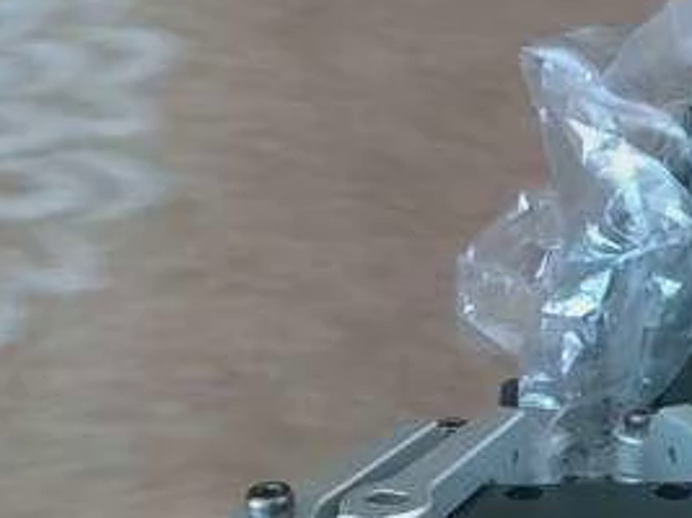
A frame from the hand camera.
Given 100 cm, is the spot at pixel x=475, y=200 nearer the camera than that? Write 1 for yes and 0 for no. 1
Say the depth of the spot at pixel x=195, y=60. [centimeters] 61.0
How far are the spot at pixel x=195, y=60 and the spot at pixel x=278, y=172 from each other in centimeters? 9.3
I want to know how far the spot at pixel x=346, y=81 is from the camera. [centimeters] 60.2
What is the depth value of the spot at pixel x=278, y=172 in centimeters? 57.1
